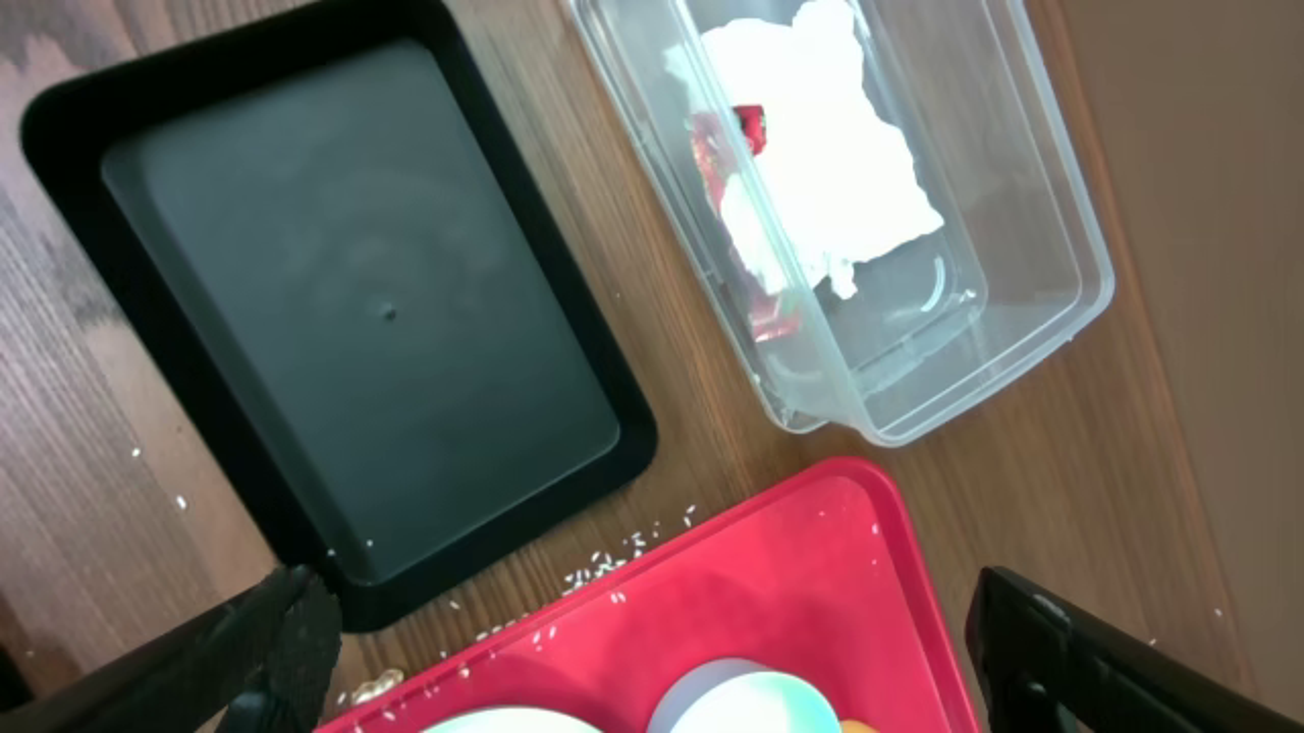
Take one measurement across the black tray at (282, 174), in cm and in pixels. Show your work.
Real size ~ 28.9 cm
Edge pixels: (210, 40), (512, 547)
Size in the image = sqrt((512 - 210)**2 + (547 - 40)**2) = 590 px
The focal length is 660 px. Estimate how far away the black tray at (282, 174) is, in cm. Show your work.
Distance = focal length * real size / size in the image = 660 * 28.9 / 590 = 32.3 cm
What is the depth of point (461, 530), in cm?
35.8
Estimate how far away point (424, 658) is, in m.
0.353
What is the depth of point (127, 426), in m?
0.309
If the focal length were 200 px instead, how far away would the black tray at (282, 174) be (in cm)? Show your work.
Distance = focal length * real size / size in the image = 200 * 28.9 / 590 = 9.8 cm
